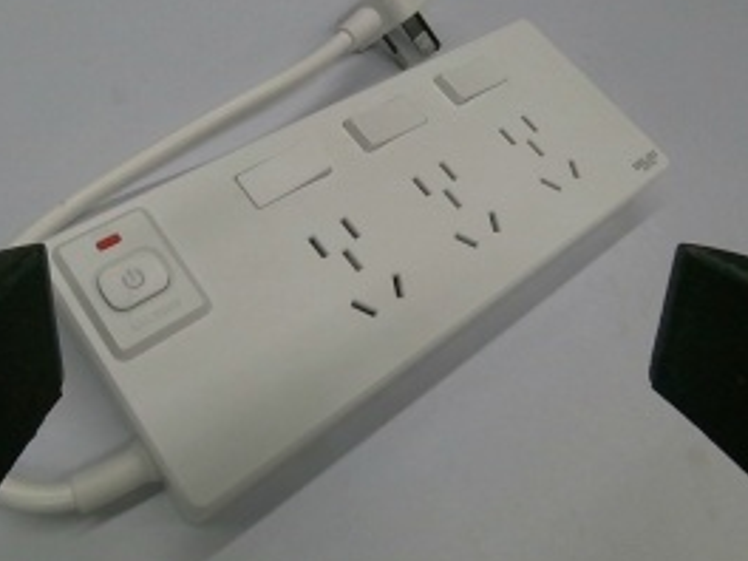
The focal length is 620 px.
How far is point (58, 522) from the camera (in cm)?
16.2
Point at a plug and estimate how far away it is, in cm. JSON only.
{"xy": [386, 21], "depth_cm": 23.8}
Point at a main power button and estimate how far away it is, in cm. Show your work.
Pixel: (131, 281)
Edge pixels: (103, 296), (164, 265)
Size in pixels = sqrt((164 - 103)^2 + (296 - 265)^2) = 68 px
True size: about 1.8 cm
Depth = focal length * true size / size in pixels = 620 * 1.8 / 68 = 16.4 cm
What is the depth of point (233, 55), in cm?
24.7
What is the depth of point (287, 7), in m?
0.265
